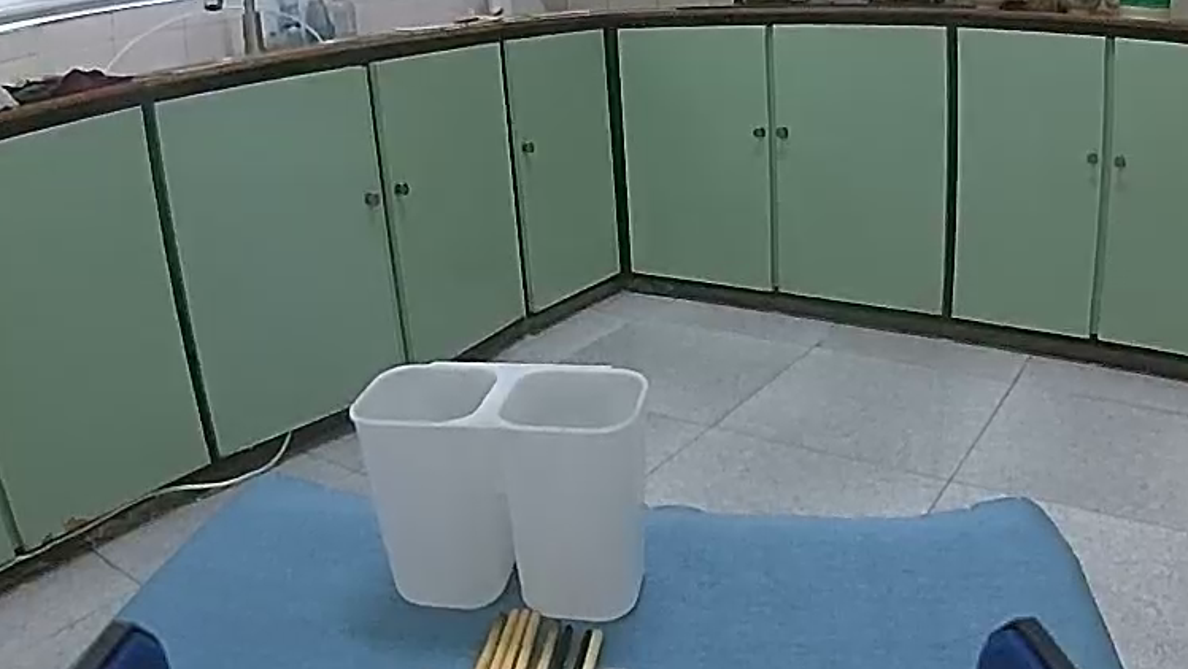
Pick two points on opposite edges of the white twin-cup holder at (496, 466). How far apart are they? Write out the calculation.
True size ≈ 14.5 cm
Edge pixels: (370, 487), (641, 495)
Size in the image = √((641 − 370)² + (495 − 487)²) = 271 px
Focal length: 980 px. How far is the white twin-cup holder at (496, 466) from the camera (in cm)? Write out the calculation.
Distance = focal length × true size / size in the image = 980 × 14.5 / 271 = 52.4 cm
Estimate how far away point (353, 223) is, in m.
1.918
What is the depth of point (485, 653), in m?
0.491
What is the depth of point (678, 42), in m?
2.411
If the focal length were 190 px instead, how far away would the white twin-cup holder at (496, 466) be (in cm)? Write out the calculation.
Distance = focal length × true size / size in the image = 190 × 14.5 / 271 = 10.2 cm
